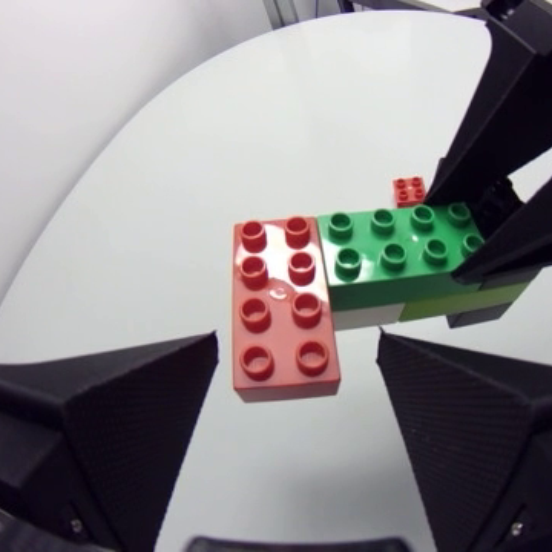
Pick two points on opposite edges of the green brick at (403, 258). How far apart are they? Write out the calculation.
True size: about 3.4 cm
Edge pixels: (397, 209), (409, 300)
Size in pixels = sqrt((409 - 397)^2 + (300 - 209)^2) = 92 px
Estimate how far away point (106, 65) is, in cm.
58.9
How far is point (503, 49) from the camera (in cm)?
8.9
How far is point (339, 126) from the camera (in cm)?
44.2
